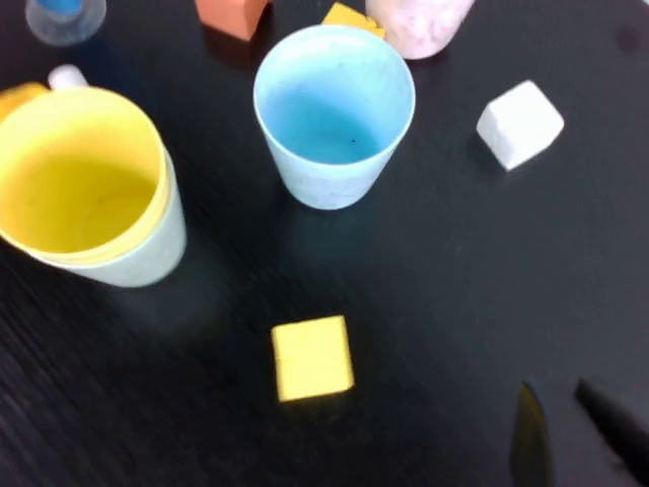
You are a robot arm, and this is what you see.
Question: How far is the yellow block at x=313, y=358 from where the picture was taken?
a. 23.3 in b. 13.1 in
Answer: b

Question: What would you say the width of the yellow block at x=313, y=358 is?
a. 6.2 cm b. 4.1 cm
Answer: b

